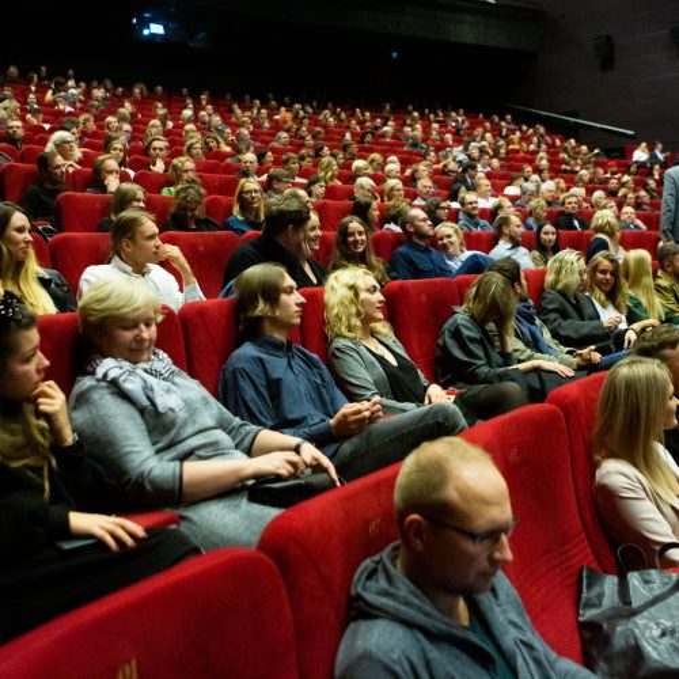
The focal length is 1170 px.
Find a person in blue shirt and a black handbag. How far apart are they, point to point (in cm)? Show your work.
Person in blue shirt: at (311, 386), depth ≈ 302.4 cm
Black handbag: at (289, 489), depth ≈ 241.2 cm
Gap in the image plane ≈ 19.1 cm
Depth gap = 302.4 − 241.2 = 61.2 cm
Total distance = √(gap in the image plane² + depth gap²) = √(19.1² + 61.2²) = 64.1 cm
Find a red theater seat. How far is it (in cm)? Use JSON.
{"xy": [581, 456], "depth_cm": 256.5}
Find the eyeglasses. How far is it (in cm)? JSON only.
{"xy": [478, 537], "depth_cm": 184.5}
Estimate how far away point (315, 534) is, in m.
1.86
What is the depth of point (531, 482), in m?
2.36
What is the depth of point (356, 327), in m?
3.36
